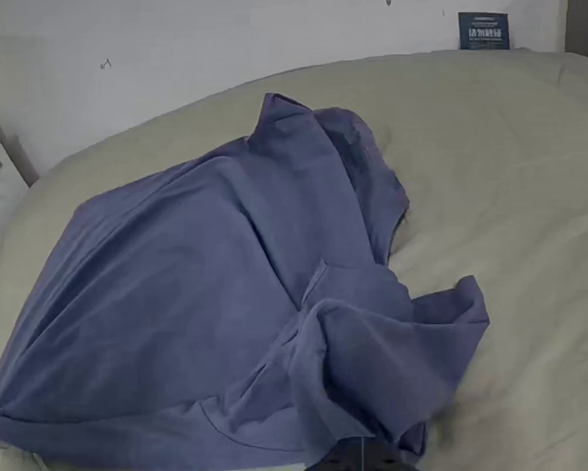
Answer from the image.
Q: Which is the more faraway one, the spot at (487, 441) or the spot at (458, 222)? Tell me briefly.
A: My answer is the spot at (458, 222).
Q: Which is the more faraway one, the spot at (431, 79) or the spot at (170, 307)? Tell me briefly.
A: My answer is the spot at (431, 79).
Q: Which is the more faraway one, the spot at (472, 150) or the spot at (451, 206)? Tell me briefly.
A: My answer is the spot at (472, 150).
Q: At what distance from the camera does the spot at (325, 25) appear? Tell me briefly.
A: I'd say 942 millimetres.
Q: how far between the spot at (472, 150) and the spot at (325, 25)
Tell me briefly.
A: I'd say 817 millimetres.
